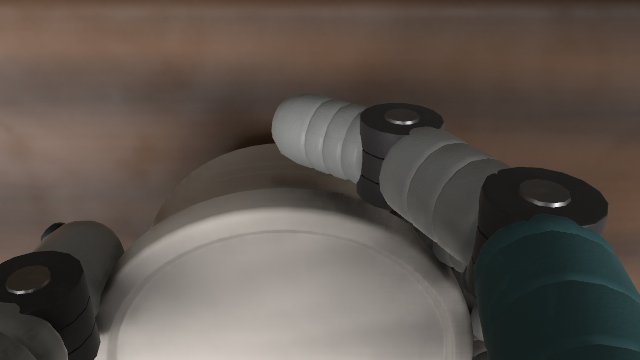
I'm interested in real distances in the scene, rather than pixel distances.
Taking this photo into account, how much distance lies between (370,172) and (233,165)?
5.1cm

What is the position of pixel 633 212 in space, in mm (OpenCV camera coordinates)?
(112, 12, 202)

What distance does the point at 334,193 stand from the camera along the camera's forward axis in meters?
0.124

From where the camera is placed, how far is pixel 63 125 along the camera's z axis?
0.178 m

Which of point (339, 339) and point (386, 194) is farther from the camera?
point (339, 339)

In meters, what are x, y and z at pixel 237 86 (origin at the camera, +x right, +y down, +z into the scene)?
(-0.025, -0.029, 0.174)

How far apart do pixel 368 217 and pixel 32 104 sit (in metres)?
0.116

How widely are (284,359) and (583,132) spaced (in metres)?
0.121

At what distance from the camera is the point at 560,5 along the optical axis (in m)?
0.166

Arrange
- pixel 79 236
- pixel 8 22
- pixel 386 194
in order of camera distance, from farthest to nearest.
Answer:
pixel 8 22
pixel 79 236
pixel 386 194

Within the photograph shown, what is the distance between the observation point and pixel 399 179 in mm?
98

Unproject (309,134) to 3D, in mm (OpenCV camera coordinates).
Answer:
(-2, -9, 113)

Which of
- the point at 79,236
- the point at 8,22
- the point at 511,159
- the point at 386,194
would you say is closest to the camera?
the point at 386,194

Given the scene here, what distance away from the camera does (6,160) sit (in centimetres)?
18.3

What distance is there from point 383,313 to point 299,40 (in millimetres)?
83

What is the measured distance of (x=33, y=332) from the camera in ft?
0.345

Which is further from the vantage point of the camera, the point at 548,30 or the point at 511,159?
the point at 511,159

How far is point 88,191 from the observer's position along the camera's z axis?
18.9cm

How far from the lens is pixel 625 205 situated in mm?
200

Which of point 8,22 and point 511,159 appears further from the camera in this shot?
point 511,159

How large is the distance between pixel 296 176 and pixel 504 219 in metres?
0.068

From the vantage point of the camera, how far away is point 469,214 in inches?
3.38

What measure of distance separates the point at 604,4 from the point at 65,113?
166 millimetres
